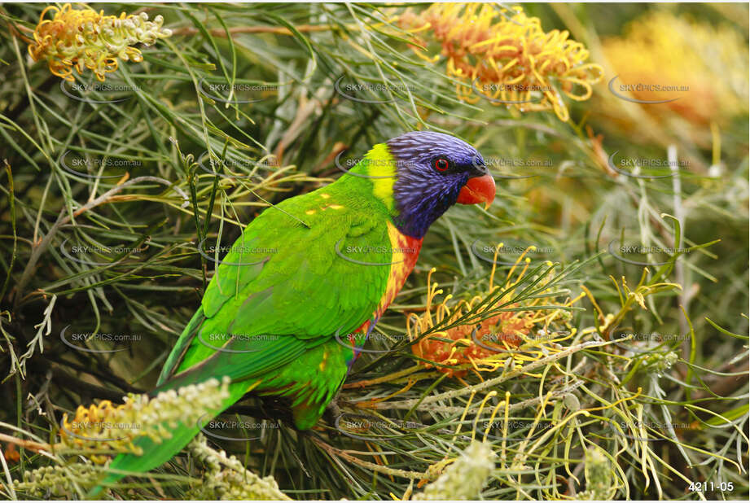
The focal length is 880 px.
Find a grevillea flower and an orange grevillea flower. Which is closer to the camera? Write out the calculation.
Grevillea flower: pixel (139, 418), depth ≈ 36.0 cm
Orange grevillea flower: pixel (488, 331), depth ≈ 46.6 cm
Depths: 36.0 < 46.6
Answer: grevillea flower
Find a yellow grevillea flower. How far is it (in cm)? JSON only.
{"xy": [507, 57], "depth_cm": 51.0}
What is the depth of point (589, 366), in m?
0.495
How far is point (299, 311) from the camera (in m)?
0.464
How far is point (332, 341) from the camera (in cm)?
47.9
